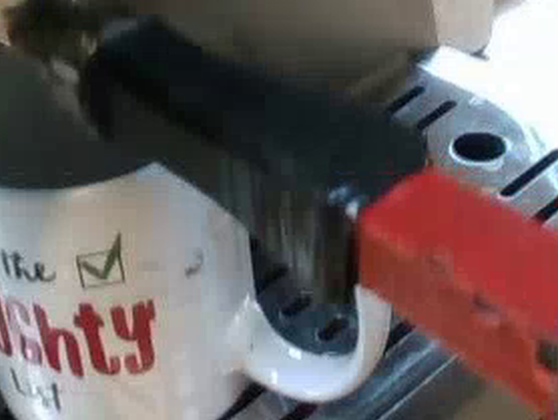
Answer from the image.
Compute the depth of the white mug at (79, 292) in camera coordinates.
(A) 18.5 centimetres (B) 30.1 centimetres
Answer: (B)
Who is nearer to the camera, the spot at (450, 344) or the spot at (386, 396)?
(A) the spot at (386, 396) (B) the spot at (450, 344)
Answer: (B)
Can you tell how far the spot at (247, 290) is from the camera?
(A) 80.6 centimetres (B) 52.2 centimetres (C) 33.8 centimetres
Answer: (C)
What's the depth of the spot at (334, 169) in this frame?
(A) 20.2 centimetres (B) 40.0 centimetres
Answer: (A)
